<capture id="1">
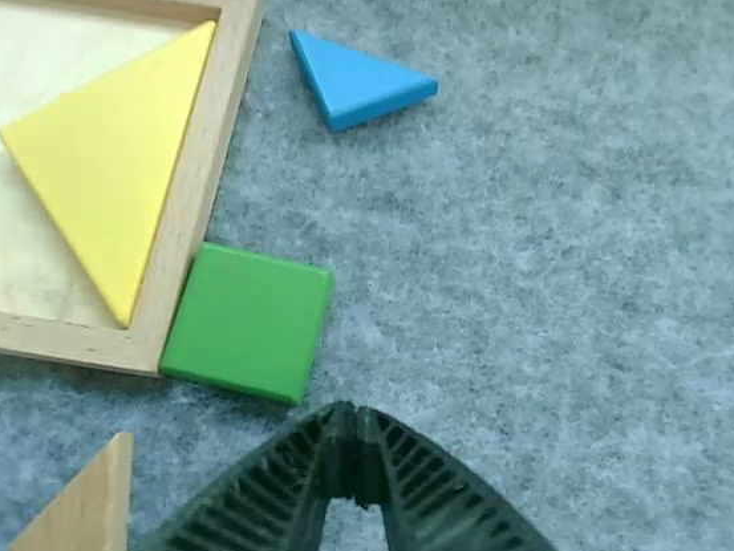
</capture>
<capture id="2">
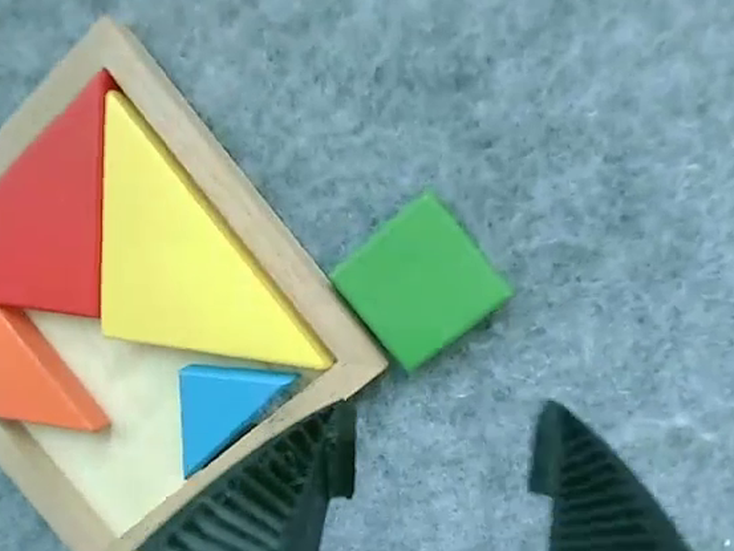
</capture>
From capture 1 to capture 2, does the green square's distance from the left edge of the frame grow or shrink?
grow
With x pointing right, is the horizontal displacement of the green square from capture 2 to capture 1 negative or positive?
negative
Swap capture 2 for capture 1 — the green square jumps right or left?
left
